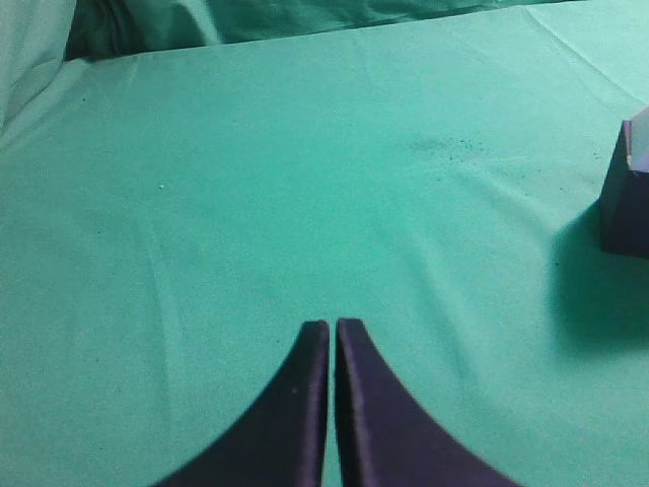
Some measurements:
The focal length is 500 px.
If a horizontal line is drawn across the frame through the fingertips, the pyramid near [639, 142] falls above it.
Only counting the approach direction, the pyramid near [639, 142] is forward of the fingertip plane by 0.198 meters.
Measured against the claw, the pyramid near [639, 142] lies right.
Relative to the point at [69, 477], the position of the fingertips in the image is higher.
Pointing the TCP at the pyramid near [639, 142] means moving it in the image up.
